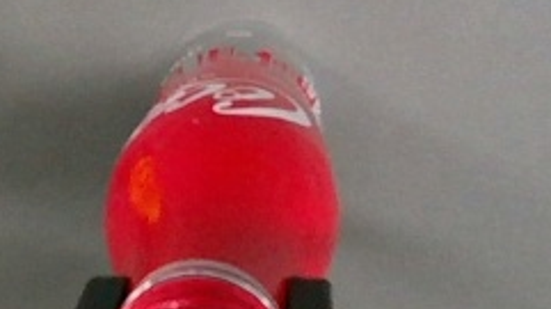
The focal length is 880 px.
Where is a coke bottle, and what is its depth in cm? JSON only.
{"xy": [222, 195], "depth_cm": 15.6}
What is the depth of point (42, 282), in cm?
30.7
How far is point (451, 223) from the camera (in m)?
0.304
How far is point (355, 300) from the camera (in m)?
0.307
